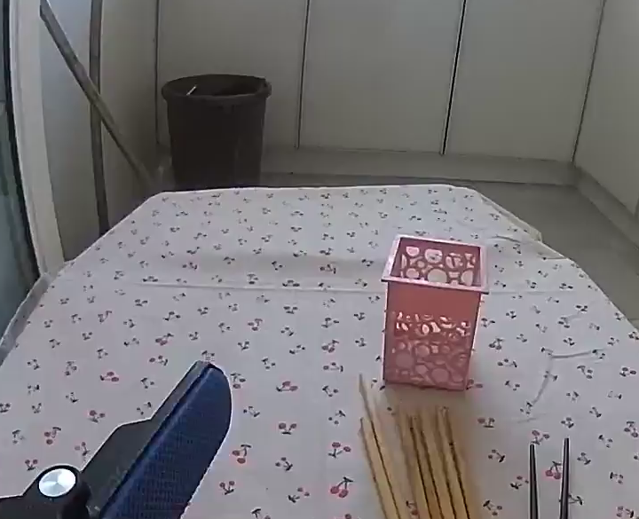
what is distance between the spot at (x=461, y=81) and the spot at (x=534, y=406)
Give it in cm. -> ~115.1 centimeters
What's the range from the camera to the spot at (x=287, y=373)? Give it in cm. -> ~45.0 centimeters
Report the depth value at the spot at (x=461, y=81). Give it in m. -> ~1.371 meters
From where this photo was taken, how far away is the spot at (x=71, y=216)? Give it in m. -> ~0.911 meters
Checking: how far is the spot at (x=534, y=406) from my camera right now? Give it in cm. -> ~40.9 centimeters
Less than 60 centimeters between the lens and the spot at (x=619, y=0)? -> Nope
